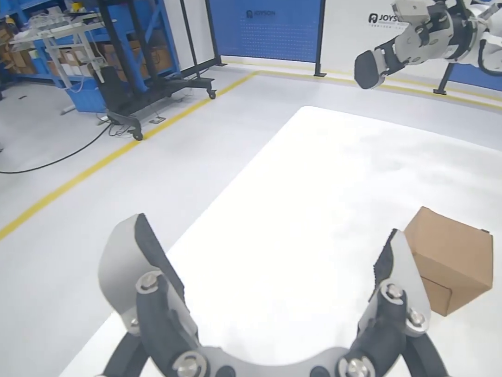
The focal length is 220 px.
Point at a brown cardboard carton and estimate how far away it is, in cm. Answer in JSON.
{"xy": [453, 255], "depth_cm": 22.1}
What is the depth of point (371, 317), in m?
0.080
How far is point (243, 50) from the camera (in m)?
3.025
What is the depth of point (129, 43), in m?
1.984
